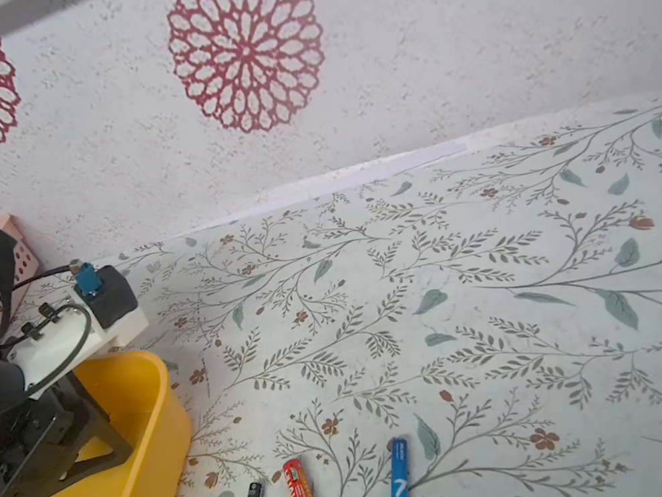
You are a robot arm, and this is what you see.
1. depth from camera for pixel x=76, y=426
0.281 meters
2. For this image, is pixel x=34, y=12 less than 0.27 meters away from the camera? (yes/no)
no
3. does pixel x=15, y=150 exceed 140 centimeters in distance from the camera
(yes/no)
no
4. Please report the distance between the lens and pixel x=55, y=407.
0.269 meters
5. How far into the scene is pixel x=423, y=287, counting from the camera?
0.403 meters
